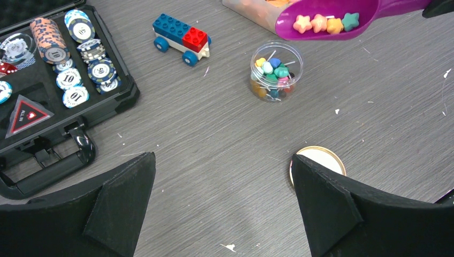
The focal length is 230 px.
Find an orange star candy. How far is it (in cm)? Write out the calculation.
Position in the image: (301, 25)
Edges: (302, 15), (302, 33)
Span in the image = 33 - 15 = 18 px
Actual span ≈ 2.2 cm
Distance from the camera = focal length · actual span / span in the image = 230 · 2.2 / 18 = 28.1 cm
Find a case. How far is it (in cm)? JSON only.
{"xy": [30, 144], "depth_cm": 32.3}
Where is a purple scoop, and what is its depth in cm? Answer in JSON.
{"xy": [371, 13], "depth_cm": 27.0}
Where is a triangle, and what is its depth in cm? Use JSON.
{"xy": [30, 113], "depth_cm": 33.6}
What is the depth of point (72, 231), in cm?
7.0
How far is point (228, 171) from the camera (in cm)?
36.0
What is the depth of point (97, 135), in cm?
37.8
